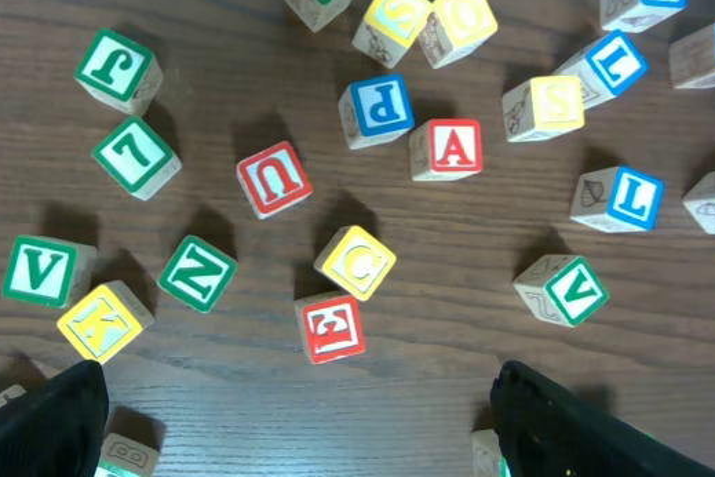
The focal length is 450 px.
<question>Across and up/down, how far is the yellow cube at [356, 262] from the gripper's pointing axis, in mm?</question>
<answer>right 31, down 45</answer>
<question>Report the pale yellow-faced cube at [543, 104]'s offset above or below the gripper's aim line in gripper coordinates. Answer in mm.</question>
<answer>up 26</answer>
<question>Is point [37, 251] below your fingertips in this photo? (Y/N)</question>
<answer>N</answer>
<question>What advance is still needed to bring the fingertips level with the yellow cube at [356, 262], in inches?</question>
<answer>5.1</answer>
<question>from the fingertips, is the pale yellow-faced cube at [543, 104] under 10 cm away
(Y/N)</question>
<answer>N</answer>
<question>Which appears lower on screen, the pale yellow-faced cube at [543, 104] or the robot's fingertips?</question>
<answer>the robot's fingertips</answer>
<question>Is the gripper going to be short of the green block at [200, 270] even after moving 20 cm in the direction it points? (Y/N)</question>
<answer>N</answer>
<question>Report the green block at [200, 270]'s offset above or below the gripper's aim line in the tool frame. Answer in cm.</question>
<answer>down 4.4</answer>
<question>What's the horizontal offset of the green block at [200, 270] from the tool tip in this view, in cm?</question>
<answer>left 4.7</answer>
